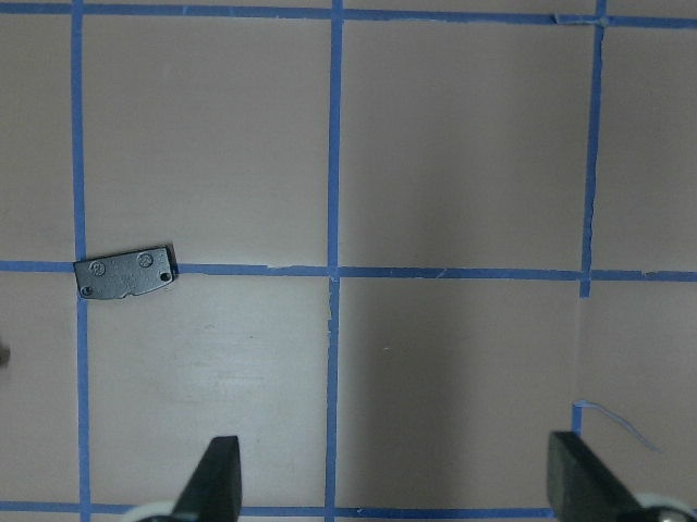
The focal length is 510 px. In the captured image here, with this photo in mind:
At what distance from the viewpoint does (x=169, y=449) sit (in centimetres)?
50.2

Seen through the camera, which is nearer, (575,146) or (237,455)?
(237,455)

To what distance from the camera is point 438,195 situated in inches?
18.74

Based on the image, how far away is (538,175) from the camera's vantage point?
475 millimetres

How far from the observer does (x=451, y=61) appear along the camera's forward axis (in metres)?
0.458

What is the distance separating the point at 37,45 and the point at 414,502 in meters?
0.563

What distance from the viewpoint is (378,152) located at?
1.538 feet

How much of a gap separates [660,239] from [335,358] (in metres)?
0.333

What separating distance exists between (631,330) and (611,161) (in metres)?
0.167

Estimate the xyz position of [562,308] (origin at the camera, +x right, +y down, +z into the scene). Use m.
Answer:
(0.200, 0.044, 0.496)

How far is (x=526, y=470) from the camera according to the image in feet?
1.713

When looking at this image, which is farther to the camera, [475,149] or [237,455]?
[475,149]

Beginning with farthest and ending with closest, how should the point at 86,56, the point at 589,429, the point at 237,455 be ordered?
the point at 589,429
the point at 86,56
the point at 237,455

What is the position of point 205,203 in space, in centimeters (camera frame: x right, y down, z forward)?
(-14.1, -5.5, 47.2)

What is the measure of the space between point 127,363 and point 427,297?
0.296 metres

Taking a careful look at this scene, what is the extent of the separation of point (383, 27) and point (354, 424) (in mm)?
376

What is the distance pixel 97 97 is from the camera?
0.456 metres

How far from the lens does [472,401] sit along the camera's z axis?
1.668ft

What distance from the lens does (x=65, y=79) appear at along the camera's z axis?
0.453 m

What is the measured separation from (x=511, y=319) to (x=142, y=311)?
0.355 m

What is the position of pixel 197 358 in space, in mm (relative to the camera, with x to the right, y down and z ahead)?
(-154, 92, 491)

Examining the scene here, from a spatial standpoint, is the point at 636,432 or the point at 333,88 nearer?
the point at 333,88

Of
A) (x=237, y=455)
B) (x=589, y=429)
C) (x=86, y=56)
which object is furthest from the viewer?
(x=589, y=429)
